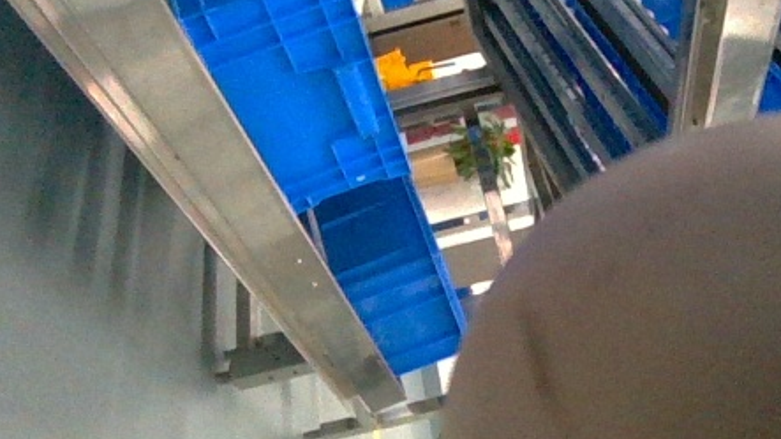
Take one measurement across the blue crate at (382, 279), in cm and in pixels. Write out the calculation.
Actual size ≈ 14.8 cm
Edges: (345, 295), (440, 257)
Size in the image = √((440 - 345)² + (295 - 257)²) = 102 px
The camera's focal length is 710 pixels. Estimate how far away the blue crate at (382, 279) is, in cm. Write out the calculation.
Depth = focal length · actual size / size in the image = 710 · 14.8 / 102 = 103.0 cm
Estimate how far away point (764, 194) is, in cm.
7.5
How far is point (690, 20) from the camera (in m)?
0.72
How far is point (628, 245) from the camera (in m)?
0.08
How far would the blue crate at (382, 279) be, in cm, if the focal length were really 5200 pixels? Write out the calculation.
Depth = focal length · actual size / size in the image = 5200 · 14.8 / 102 = 754.5 cm
